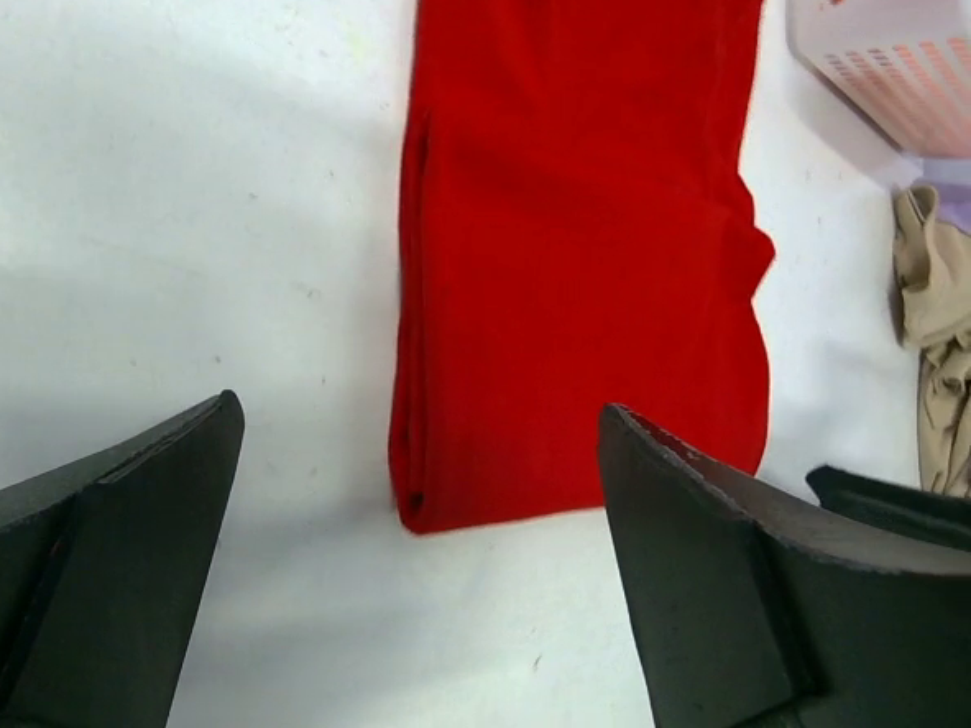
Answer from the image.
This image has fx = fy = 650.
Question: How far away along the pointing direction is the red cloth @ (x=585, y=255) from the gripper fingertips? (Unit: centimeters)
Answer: 11.6 cm in the pointing direction.

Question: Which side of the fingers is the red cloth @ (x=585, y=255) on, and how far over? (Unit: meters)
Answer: Approximately 0.064 m right.

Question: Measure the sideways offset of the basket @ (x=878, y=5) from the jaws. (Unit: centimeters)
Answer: Should be 26.6 cm right.

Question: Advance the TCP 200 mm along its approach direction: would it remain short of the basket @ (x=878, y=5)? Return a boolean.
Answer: True

